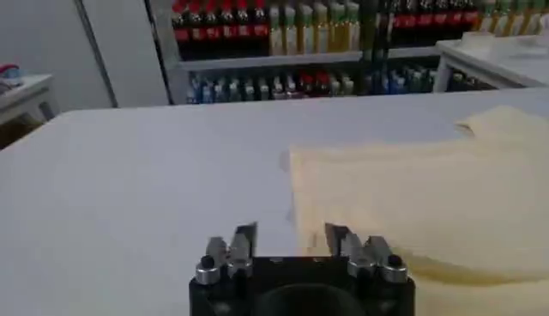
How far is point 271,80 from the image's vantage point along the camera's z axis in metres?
1.495

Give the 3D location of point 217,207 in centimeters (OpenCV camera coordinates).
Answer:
(-7.5, 6.6, 38.3)

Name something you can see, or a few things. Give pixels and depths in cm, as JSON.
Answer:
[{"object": "t-shirt", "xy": [412, 189], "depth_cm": 39.1}]

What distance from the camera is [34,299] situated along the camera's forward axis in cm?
28.4

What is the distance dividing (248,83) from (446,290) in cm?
131.8

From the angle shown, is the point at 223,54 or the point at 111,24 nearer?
the point at 223,54

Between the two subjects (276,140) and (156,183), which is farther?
(276,140)

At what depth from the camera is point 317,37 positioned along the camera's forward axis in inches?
50.63

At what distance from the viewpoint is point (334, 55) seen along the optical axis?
1.303 meters

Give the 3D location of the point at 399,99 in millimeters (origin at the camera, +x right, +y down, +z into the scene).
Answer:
(290, -137, 646)

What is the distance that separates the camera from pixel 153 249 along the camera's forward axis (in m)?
0.331

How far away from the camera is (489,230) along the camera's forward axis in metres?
0.327

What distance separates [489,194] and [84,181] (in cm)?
59.0

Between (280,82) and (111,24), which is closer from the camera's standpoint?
(280,82)

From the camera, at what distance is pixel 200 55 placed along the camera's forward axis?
131.4 cm

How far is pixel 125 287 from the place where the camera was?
290 mm

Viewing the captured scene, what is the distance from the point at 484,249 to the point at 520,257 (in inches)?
1.29

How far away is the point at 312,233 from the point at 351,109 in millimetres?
358
